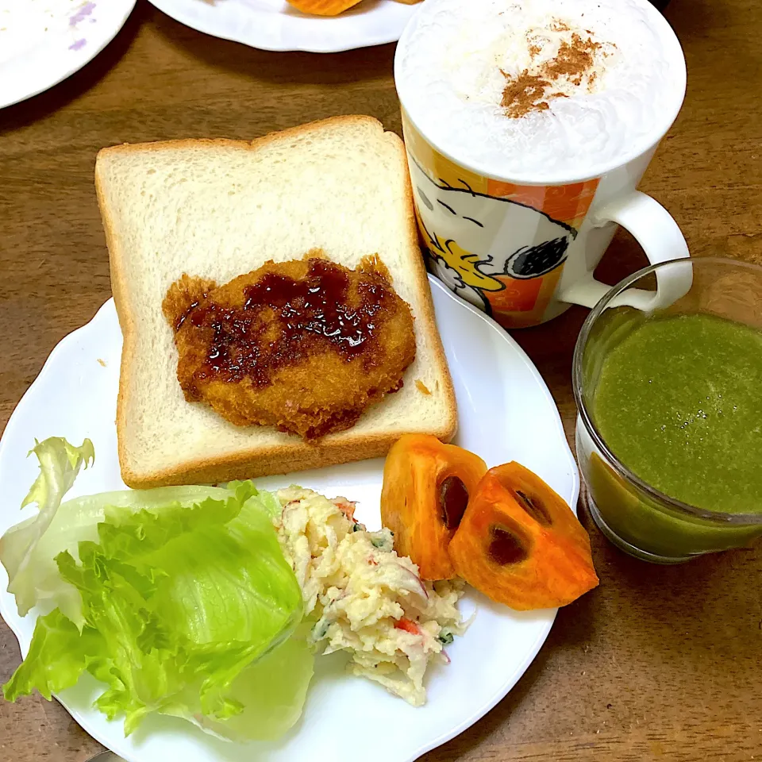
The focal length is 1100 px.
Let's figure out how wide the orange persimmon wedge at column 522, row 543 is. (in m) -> 0.041 m
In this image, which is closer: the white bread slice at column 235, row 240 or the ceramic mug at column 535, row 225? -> The ceramic mug
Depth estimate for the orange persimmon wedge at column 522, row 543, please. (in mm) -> 363 mm
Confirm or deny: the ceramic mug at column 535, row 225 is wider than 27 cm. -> No
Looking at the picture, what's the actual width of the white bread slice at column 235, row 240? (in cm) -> 13.2 cm
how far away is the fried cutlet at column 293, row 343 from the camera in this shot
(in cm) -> 38.9 cm
